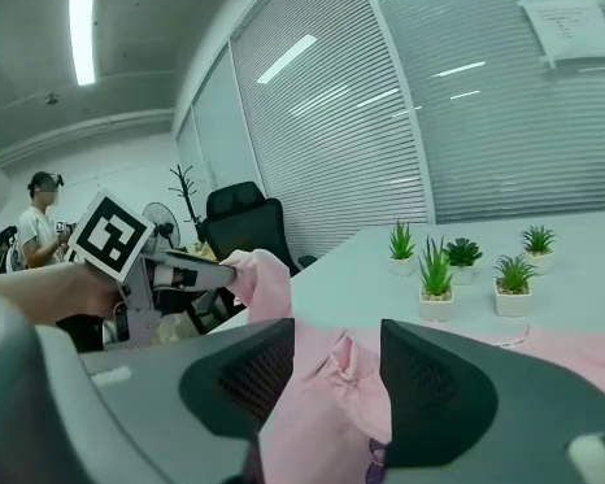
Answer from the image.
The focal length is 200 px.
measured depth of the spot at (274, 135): 45.3 inches.
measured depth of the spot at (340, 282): 19.6 inches.
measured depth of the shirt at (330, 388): 8.8 inches.
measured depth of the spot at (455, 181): 22.4 inches.
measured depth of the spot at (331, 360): 10.3 inches.
